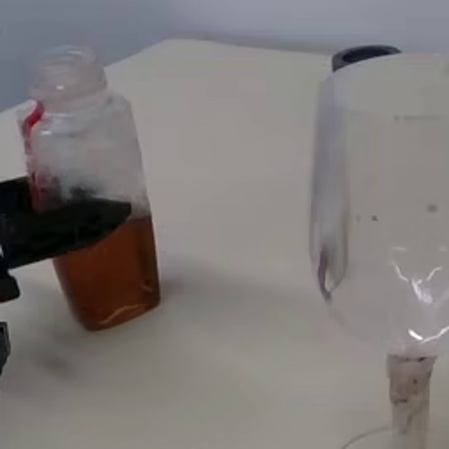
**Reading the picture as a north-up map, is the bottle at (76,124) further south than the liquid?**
No.

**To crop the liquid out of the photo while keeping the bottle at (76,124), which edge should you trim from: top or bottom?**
Bottom.

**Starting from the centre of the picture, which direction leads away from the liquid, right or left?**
Right.

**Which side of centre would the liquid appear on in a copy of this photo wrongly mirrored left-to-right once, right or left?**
Right.

